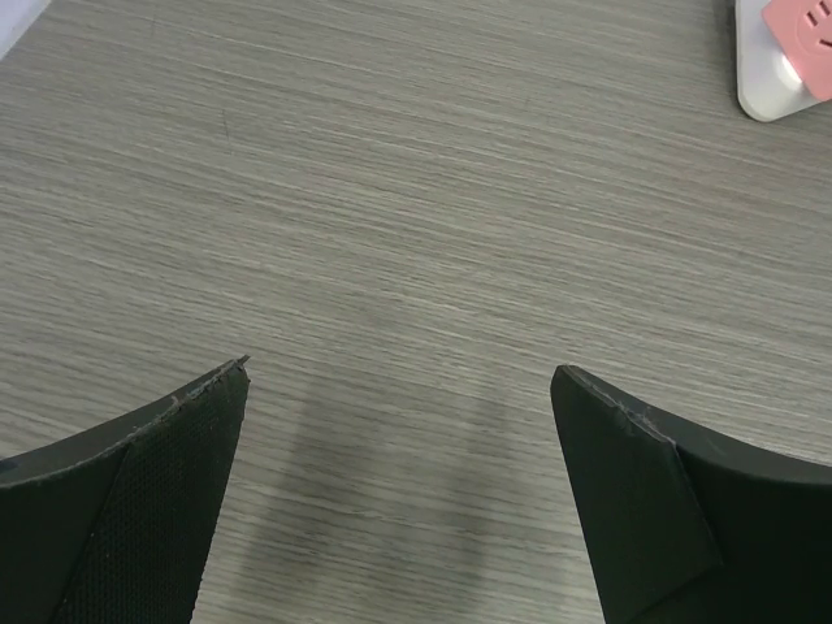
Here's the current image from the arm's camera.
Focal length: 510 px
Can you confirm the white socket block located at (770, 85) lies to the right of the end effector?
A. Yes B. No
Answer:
A. Yes
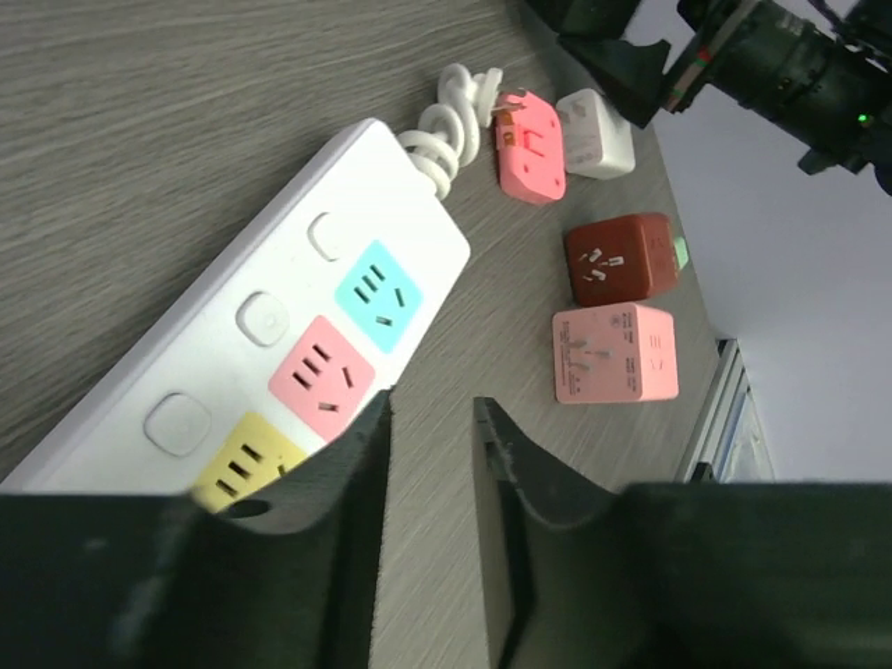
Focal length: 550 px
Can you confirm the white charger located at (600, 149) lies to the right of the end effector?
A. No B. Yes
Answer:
B. Yes
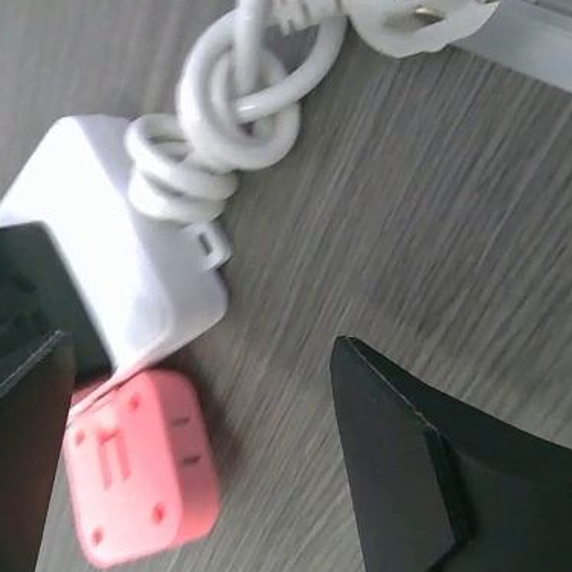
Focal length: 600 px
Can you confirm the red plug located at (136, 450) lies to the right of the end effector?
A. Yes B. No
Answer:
B. No
